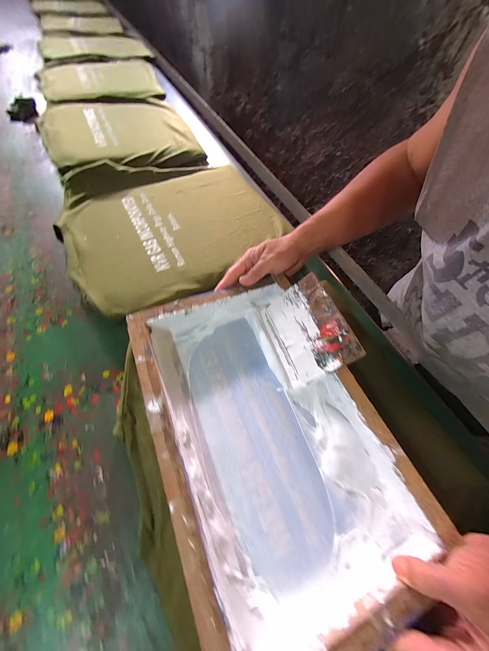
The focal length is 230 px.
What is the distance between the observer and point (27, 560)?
267 mm

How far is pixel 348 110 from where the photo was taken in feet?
2.801

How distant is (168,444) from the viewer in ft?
0.895

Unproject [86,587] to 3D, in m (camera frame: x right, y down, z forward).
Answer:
(-0.177, 0.294, 0.260)

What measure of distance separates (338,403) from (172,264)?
0.382 m

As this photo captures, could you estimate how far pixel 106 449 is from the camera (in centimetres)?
32.6

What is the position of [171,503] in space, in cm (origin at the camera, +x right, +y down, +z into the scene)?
(-7.7, 18.7, 24.4)

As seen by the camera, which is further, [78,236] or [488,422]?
[78,236]

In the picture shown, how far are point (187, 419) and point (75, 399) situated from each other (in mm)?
184

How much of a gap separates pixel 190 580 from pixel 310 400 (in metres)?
0.235

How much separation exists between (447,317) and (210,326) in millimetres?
333

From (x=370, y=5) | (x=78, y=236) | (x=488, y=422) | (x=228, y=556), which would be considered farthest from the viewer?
(x=370, y=5)

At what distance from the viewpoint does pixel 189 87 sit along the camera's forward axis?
1.019 metres

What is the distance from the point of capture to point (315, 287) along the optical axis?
34.8 cm

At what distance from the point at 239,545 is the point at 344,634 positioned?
0.114m

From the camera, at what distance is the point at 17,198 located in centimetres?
59.5

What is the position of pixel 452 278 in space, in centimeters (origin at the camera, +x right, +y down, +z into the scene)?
(23.4, -5.3, 26.2)

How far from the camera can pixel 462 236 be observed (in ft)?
0.816

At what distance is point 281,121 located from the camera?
50.27 inches

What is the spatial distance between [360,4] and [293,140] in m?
0.475

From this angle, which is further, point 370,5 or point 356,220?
point 370,5

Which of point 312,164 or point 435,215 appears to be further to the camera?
point 312,164

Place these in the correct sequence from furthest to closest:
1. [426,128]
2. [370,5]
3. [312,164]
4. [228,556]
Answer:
[312,164] → [370,5] → [426,128] → [228,556]
